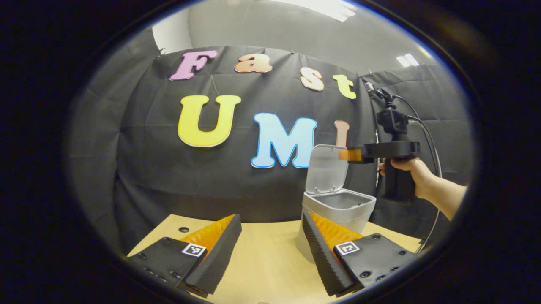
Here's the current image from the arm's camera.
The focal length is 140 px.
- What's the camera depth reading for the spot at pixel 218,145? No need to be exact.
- 68 centimeters
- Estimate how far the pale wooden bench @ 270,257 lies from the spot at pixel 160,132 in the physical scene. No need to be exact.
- 90 centimeters
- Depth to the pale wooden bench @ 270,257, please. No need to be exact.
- 38 centimeters
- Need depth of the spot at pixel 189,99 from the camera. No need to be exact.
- 63 centimeters
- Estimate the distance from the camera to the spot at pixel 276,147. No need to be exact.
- 74 centimeters
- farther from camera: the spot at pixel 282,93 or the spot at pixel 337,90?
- the spot at pixel 337,90
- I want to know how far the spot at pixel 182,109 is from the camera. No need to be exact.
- 62 centimeters
